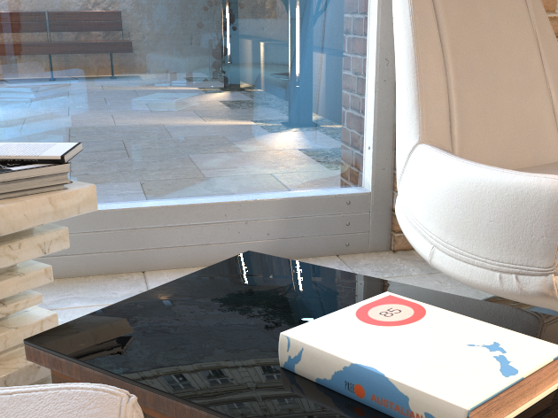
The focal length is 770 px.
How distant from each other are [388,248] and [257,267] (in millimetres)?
1336

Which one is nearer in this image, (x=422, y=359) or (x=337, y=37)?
(x=422, y=359)

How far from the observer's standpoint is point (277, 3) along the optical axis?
103 inches

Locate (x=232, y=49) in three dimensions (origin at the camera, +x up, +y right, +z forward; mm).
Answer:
(517, -152, 2613)

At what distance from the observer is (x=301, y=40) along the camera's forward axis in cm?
266

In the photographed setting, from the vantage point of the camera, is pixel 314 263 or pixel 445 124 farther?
pixel 314 263

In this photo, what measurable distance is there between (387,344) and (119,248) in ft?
5.50

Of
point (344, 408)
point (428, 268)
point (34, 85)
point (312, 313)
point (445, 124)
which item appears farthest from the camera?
point (428, 268)

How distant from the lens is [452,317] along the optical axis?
3.87 ft

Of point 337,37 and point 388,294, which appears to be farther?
point 337,37

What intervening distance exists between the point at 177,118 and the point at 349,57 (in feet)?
2.04

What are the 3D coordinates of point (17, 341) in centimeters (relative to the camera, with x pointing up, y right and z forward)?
(-28, -56, 163)

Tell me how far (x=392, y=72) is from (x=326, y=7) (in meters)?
0.31

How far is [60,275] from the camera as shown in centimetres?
258

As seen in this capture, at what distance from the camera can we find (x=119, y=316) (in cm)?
134

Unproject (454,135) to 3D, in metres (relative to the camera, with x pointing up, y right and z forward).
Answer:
(0.20, 0.48, 2.16)

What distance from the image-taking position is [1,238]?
62.5 inches

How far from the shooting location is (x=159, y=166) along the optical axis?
264cm

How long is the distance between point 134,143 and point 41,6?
0.49 m

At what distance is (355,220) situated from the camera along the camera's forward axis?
2797 mm

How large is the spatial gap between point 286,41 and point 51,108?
796mm

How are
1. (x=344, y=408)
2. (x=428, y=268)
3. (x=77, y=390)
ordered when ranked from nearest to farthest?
(x=77, y=390), (x=344, y=408), (x=428, y=268)

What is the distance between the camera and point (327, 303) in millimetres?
1396
